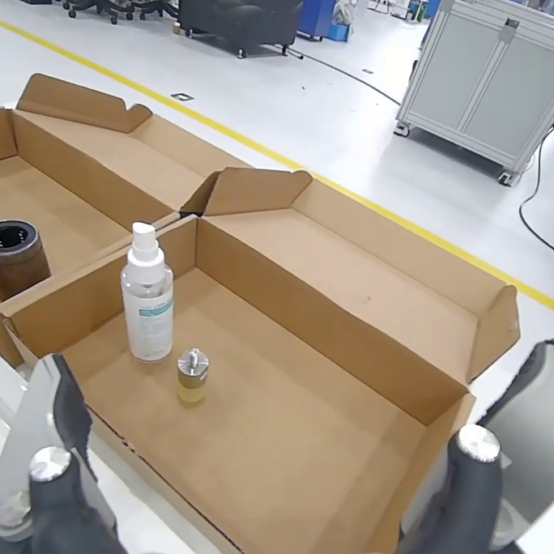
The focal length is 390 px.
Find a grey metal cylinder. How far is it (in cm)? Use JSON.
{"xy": [12, 254], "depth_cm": 32.8}
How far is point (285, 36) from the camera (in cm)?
323.0
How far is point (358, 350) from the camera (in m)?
0.39
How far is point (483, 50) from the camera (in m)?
2.06
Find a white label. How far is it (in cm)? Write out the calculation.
Pixel: (149, 317)
Edge pixels: (127, 325), (172, 325)
Span in the image = 172 - 127 = 45 px
Physical span ≈ 3.7 cm
Distance = focal length * physical span / span in the image = 390 * 3.7 / 45 = 32.1 cm
